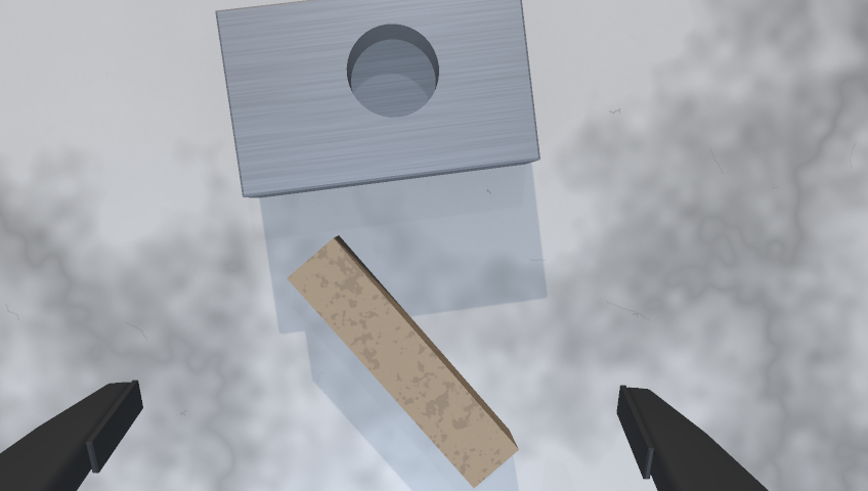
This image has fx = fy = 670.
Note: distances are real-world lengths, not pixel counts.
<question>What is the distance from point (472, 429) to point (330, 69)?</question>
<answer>3.5 inches.</answer>
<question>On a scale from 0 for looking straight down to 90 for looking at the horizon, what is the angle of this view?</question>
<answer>5°.</answer>
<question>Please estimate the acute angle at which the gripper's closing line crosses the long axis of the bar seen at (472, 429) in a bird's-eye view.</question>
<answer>49°.</answer>
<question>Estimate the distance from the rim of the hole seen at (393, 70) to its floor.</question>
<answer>0.5 inches.</answer>
